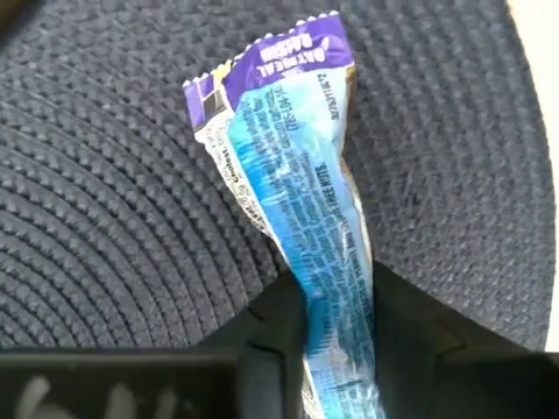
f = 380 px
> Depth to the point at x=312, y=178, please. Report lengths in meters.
0.083
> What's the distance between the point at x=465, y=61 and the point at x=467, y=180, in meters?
0.033
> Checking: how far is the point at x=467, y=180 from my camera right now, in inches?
4.2
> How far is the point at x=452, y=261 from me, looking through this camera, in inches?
4.4
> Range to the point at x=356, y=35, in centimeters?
9.6
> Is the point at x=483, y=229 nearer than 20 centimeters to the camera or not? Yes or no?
yes
